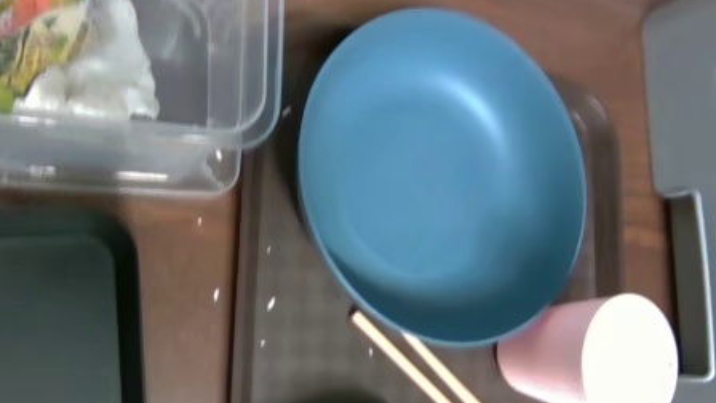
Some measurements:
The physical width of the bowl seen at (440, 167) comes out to 19 centimeters.
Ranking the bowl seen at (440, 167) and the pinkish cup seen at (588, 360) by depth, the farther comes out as the bowl.
